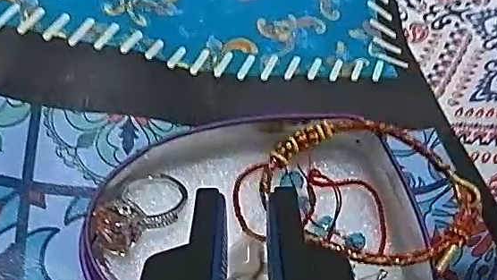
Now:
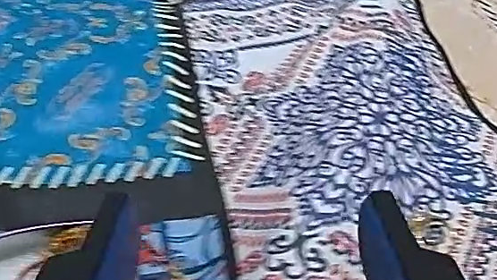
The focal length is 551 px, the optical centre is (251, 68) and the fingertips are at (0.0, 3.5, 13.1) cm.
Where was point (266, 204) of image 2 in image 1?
out of view
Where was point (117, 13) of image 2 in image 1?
out of view
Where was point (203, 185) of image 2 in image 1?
[417, 95]
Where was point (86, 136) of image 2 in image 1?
[275, 23]
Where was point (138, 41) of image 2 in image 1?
out of view
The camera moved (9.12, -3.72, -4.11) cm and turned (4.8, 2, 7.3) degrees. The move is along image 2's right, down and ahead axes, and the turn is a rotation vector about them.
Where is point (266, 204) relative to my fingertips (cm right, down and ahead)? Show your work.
In image 1: out of view, so can't triangulate
Depth ~ 24.7 cm
Right of the camera = (x - centre x) * depth / focal length = (266 - 251) * 24.7 / 551 = 0.7 cm
Down from the camera = (y - centre y) * depth / focal length = (204 - 68) * 24.7 / 551 = 6.1 cm
Offset = (right, down, depth) - fingertips = (0.7, 6.1, 24.7) - (0.0, 3.5, 13.1) = (0.7, 2.6, 11.6) cm
Is that point where the fingertips would close? no
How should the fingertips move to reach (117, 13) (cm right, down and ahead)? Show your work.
In image 1: out of view, so can't triangulate
Depth ~ 37.0 cm
Right of the camera ~ -9.2 cm
Down from the camera ~ -3.7 cm
Offset = (right, down, depth) - fingertips = (-9.2, -3.7, 37.0) - (0.0, 3.5, 13.1) = (-9.2, -7.2, 23.9) cm
Is that point where the fingertips would close? no
